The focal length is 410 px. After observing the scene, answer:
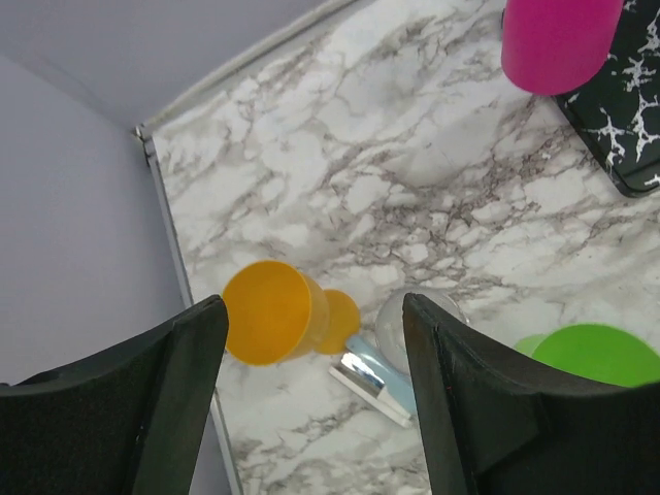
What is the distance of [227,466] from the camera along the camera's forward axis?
1.573 ft

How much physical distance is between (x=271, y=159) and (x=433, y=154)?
0.212 m

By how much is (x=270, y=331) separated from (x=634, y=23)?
1.593 feet

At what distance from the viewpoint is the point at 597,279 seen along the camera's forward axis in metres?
0.395

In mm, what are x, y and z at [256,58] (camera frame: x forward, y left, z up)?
(598, 115, 289)

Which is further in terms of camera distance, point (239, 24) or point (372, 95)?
point (239, 24)

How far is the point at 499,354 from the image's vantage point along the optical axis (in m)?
0.089

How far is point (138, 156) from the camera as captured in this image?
647 millimetres

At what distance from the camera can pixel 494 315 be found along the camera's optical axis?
41.8 cm

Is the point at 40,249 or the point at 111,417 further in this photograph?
the point at 40,249

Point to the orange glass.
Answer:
[270, 311]

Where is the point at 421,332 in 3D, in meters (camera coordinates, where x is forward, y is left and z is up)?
(0.122, -0.026, -0.024)

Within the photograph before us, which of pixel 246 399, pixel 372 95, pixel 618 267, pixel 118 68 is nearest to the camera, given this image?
pixel 618 267

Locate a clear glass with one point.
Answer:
(392, 328)

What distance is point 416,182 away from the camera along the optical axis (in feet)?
1.554

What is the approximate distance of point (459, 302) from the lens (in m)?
0.432

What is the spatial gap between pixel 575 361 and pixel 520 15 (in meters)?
0.242

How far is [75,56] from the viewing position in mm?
518

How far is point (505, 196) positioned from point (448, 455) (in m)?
0.395
